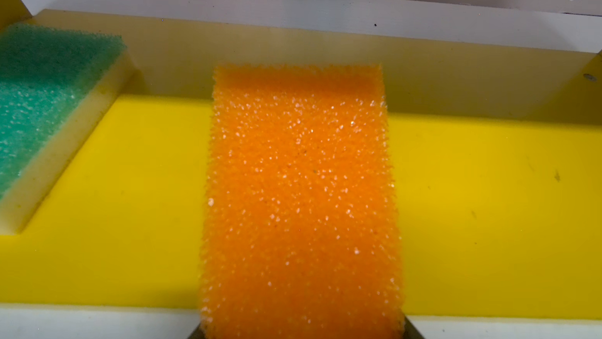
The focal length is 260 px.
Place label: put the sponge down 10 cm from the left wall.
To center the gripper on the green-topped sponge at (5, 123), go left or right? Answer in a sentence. The answer is left.
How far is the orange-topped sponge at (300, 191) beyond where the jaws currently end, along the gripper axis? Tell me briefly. Still 1.8 centimetres.
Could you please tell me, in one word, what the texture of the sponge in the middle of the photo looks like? Porous
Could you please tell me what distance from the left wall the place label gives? 10 cm
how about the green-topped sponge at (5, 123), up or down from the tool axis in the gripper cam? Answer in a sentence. Shift up, then it points at the green-topped sponge at (5, 123).
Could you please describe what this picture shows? An orange sponge is in the foreground over a yellow surface with pale edges, and a green-topped sponge lies to the left.
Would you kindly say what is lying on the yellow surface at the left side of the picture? A sponge with a green top and a pale lower layer is lying on the yellow surface.
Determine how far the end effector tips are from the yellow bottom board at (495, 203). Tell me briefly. Around 11.9 centimetres, I'd say.
